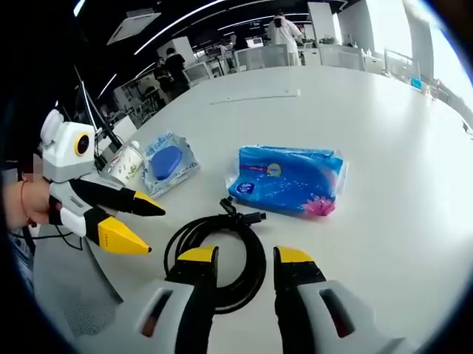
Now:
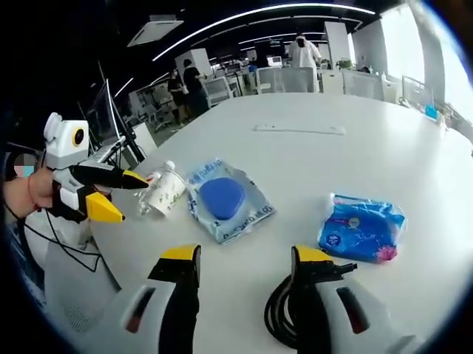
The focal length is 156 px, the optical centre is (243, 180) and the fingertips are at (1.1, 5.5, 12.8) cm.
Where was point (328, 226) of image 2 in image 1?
[243, 175]
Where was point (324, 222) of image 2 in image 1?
[238, 170]
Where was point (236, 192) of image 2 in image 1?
[175, 155]
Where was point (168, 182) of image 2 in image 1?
[125, 155]
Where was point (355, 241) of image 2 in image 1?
[274, 190]
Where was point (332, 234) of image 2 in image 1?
[246, 182]
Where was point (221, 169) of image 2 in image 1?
[170, 140]
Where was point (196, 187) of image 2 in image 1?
[149, 158]
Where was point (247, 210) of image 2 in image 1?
[179, 169]
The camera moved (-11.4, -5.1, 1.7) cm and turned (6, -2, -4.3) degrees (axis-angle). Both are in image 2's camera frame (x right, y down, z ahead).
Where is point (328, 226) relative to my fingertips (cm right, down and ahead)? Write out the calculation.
In image 1: (243, 175)
Lens distortion: too large to triangulate
Depth by eye ≈ 19.1 cm
Right of the camera ≈ 12.1 cm
Down from the camera ≈ 6.7 cm
Offset = (right, down, depth) - fingertips = (12.1, 6.7, 19.1) - (1.1, 5.5, 12.8) = (11.0, 1.2, 6.3) cm
Would the fingertips close on that exact spot? no
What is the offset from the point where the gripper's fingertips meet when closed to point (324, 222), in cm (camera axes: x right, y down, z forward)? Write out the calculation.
In image 1: (238, 170)
Lens distortion: too large to triangulate
Depth by eye ≈ 19.7 cm
Right of the camera ≈ 11.6 cm
Down from the camera ≈ 6.1 cm
Offset = (right, down, depth) - fingertips = (11.6, 6.1, 19.7) - (1.1, 5.5, 12.8) = (10.5, 0.6, 6.9) cm
Would the fingertips close on that exact spot? no
